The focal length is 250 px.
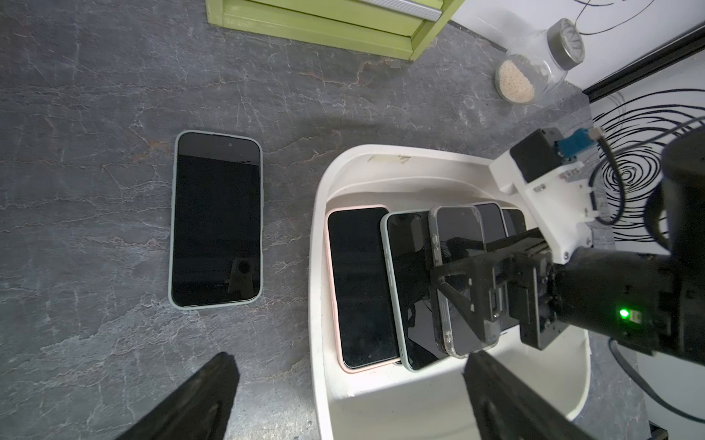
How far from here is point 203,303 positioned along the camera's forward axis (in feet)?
0.694

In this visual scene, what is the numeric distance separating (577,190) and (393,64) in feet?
0.897

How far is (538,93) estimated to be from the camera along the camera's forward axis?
417 millimetres

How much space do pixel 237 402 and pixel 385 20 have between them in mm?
429

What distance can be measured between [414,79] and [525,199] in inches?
10.13

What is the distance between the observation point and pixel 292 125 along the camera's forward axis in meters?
0.278

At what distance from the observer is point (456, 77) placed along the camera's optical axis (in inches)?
16.22

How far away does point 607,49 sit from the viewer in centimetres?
53.6

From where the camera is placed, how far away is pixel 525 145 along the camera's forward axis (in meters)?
0.197

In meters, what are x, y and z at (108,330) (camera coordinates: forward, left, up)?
(0.190, 0.187, -0.078)

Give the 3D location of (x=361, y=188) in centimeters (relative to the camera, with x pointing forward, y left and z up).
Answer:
(28.6, -1.4, 3.7)

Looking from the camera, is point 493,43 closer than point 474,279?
No

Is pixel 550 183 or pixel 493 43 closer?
pixel 550 183

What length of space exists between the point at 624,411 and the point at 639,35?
2.299 feet

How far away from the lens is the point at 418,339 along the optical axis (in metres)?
0.245

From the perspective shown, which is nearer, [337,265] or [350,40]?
[337,265]

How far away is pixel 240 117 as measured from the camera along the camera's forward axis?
257 millimetres

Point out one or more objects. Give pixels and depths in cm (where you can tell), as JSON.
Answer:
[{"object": "grey-green-cased phone", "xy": [215, 219], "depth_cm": 22.6}, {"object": "clear-cased phone", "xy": [458, 228]}]
